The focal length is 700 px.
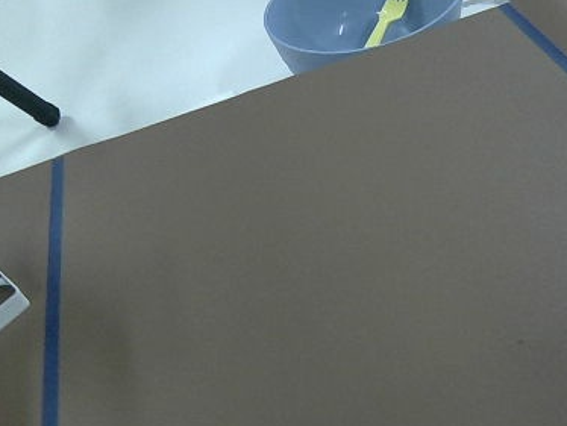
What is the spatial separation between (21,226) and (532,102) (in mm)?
386

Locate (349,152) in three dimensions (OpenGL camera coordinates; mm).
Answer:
(47, 44, -503)

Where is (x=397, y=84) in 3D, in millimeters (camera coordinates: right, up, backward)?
(90, 101, -547)

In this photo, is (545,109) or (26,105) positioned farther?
(26,105)

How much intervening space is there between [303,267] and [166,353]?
9.7cm

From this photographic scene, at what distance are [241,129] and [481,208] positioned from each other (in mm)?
209

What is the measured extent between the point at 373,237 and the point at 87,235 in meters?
0.210

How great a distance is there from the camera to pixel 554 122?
470 millimetres

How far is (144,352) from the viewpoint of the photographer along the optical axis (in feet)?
1.390

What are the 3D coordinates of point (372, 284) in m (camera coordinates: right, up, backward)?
(0.052, -0.042, -0.413)

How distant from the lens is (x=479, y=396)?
34.5cm

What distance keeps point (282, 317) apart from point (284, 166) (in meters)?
0.137

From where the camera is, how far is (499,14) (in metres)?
0.579

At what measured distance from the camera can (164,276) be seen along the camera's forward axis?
465mm

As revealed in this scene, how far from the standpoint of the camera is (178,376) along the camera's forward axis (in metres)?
0.404

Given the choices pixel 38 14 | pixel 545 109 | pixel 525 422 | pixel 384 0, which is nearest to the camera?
pixel 525 422

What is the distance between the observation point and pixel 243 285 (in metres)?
0.440

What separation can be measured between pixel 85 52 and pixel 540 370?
0.786 metres

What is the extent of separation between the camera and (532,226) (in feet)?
1.347

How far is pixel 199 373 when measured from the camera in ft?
1.318

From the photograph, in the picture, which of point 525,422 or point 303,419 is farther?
point 303,419

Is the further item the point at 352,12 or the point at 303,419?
the point at 352,12

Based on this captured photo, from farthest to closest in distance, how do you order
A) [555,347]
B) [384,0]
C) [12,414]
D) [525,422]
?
[384,0] → [12,414] → [555,347] → [525,422]
